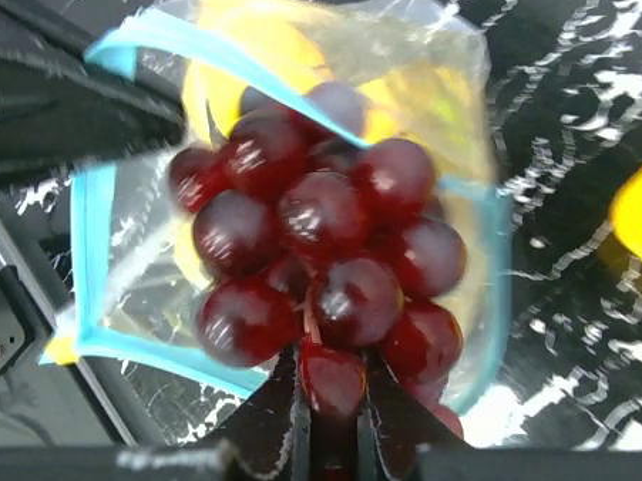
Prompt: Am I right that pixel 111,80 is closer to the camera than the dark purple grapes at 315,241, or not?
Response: no

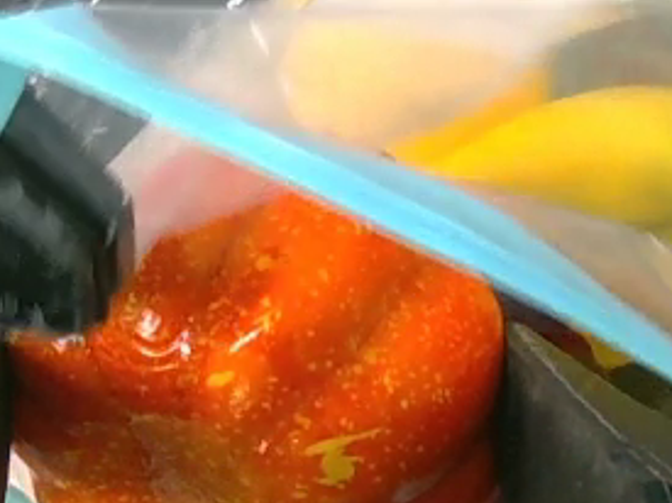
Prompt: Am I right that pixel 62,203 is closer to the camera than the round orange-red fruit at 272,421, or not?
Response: yes

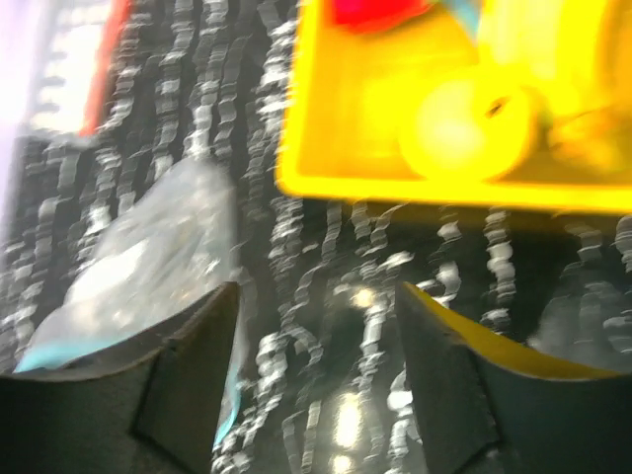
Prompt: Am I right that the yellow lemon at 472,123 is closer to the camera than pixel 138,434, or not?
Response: no

